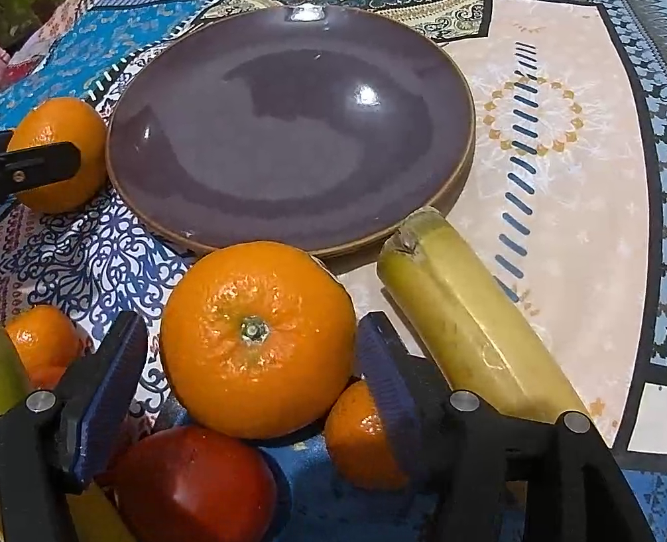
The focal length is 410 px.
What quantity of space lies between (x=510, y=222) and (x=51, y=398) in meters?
0.172

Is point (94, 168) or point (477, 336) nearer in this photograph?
point (477, 336)

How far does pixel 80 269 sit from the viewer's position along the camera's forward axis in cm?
16.9

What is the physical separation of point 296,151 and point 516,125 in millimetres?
113

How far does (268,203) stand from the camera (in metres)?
0.180

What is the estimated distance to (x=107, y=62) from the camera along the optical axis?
25.8 cm

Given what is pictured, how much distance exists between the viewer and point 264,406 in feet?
0.369

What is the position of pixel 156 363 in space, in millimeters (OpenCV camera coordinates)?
(-68, 38, 149)

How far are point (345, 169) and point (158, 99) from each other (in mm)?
121

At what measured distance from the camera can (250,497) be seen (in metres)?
0.104

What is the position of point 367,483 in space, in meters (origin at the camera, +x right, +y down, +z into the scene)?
(0.013, 0.065, 0.114)

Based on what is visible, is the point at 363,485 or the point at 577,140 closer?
the point at 363,485

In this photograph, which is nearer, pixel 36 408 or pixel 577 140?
pixel 36 408

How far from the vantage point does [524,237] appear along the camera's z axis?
161 millimetres

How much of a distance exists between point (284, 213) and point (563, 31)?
0.226 metres

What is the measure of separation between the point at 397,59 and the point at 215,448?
0.216 meters

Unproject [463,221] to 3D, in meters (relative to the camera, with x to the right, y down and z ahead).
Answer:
(0.057, -0.020, 0.171)

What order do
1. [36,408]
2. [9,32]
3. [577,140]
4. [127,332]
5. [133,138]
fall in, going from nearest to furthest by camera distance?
[36,408] → [127,332] → [577,140] → [133,138] → [9,32]

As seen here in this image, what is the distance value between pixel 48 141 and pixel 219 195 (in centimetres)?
9.5

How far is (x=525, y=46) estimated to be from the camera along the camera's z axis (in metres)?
0.208

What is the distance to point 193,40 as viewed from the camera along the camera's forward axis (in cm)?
22.7

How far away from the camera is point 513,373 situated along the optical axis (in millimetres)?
114

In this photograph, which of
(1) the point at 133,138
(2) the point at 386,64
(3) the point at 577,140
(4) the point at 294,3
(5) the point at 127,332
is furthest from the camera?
(4) the point at 294,3
